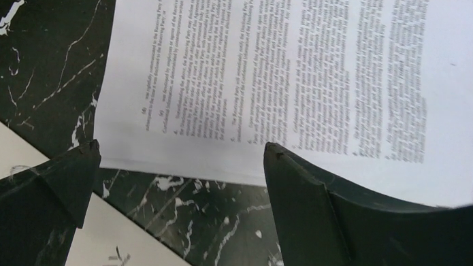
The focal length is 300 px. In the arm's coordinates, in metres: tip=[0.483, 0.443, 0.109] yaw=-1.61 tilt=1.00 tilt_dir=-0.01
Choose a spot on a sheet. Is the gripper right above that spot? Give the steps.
Sheet: at (303, 49)
Where the gripper would land: (188, 149)
Offset right in the image ≈ 0.094 m
Offset up in the image ≈ 0.080 m
Image right, in the arm's axes = (cos(yaw), sin(yaw)) = (cos(-1.61), sin(-1.61)) = (-0.039, -0.999)
Image up, in the arm's axes = (-sin(yaw), cos(yaw)) = (0.999, -0.039)
Move = offset right × image right + offset up × image up = 0.094 × (-0.039, -0.999) + 0.080 × (0.999, -0.039) = (0.076, -0.097) m
Target = tip + move = (0.483, 0.443) + (0.076, -0.097) = (0.559, 0.346) m
Distance to move = √(0.076² + (-0.097)²) = 0.123 m
Lined up (within 0.02 m)? 0.123 ≥ 0.02, so no
